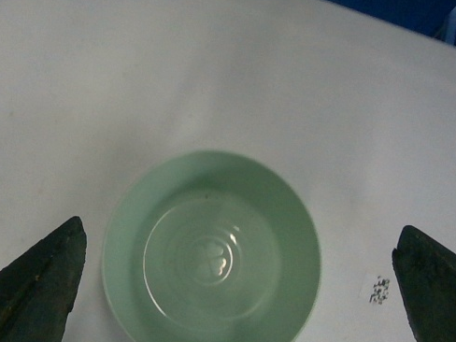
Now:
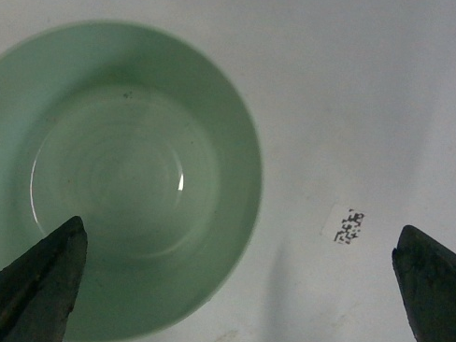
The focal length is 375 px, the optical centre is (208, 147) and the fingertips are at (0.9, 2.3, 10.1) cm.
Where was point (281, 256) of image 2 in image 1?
[333, 315]
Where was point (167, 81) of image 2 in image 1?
[237, 185]
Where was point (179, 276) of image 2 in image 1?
[261, 331]
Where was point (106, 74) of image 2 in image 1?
[192, 183]
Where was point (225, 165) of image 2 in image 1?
[285, 243]
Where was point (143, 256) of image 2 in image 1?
[229, 318]
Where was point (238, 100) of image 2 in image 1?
[289, 190]
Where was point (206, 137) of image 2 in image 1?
[267, 222]
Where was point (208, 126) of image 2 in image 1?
[268, 213]
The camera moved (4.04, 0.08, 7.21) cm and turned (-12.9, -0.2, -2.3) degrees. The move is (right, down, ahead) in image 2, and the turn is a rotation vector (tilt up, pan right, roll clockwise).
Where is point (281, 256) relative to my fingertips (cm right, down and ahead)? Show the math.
Same point in image 1: (333, 315)
Lens distortion: small
Corrected for the turn = (333, 315) rotated by (12.9, 0.2, 2.3) degrees = (321, 226)
Parallax in x = 321 - 281 = 40 px
Pixels from centre = 321 - 208 = 113 px
Depth = (focal length * move right - pixels from centre * move ahead) / parallax = (375 * 4.04 - 113 * 7.21) / 40 = (1515 - 814.73) / 40 = 700.27 / 40 = 17.5 cm
Right of the camera = (x - centre x) * depth / focal length = (281 - 208) * 17.5 / 375 = 3.4 cm
Down from the camera = (y - centre y) * depth / focal length = (256 - 147) * 17.5 / 375 = 5.1 cm
From the fingertips = (right, down, depth) - fingertips = (3.4, 5.1, 17.5) - (0.9, 2.3, 10.1) = (2.5, 2.8, 7.4) cm
Would the fingertips close on that exact spot? no
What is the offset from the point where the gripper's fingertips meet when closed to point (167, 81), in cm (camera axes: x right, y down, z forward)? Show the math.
Same point in image 1: (237, 185)
Lens distortion: small
Corrected for the turn = (237, 185) rotated by (12.9, 0.2, 2.3) degrees = (239, 101)
Parallax in x = 239 - 167 = 72 px
Pixels from centre = 239 - 208 = 31 px
Depth = (focal length * move right - pixels from centre * move ahead) / parallax = (375 * 4.04 - 31 * 7.21) / 72 = (1515 - 223.51) / 72 = 1291.49 / 72 = 17.9 cm
Right of the camera = (x - centre x) * depth / focal length = (167 - 208) * 17.9 / 375 = -2.0 cm
Down from the camera = (y - centre y) * depth / focal length = (81 - 147) * 17.9 / 375 = -3.2 cm
From the fingertips = (right, down, depth) - fingertips = (-2.0, -3.2, 17.9) - (0.9, 2.3, 10.1) = (-2.9, -5.5, 7.8) cm
Would the fingertips close on that exact spot? no
